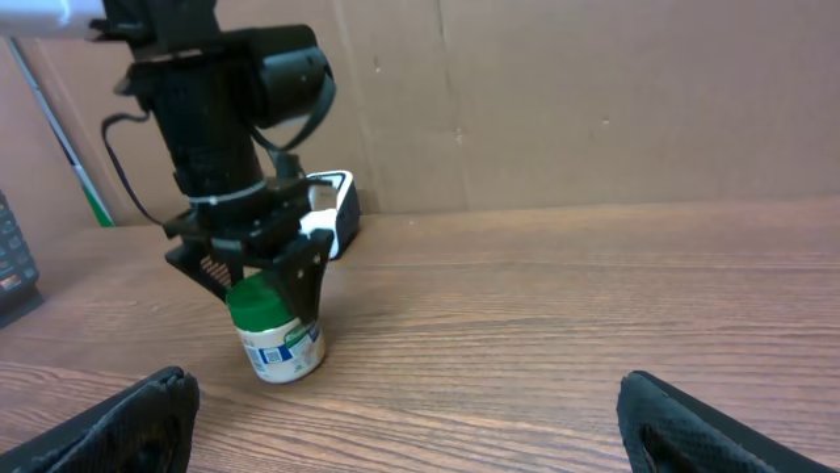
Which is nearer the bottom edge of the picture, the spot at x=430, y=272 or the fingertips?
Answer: The fingertips are closer to the bottom edge than the spot at x=430, y=272.
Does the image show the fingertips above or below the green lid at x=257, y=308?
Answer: The fingertips appear below the green lid at x=257, y=308 in the image.
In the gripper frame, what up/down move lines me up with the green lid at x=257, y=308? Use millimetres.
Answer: It's 123 millimeters down in the gripper's frame.
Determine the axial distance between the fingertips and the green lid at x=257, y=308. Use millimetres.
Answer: The green lid at x=257, y=308 is 212 millimeters ahead.
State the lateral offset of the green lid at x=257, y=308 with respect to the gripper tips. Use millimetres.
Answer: From here, 128 millimeters to the left.
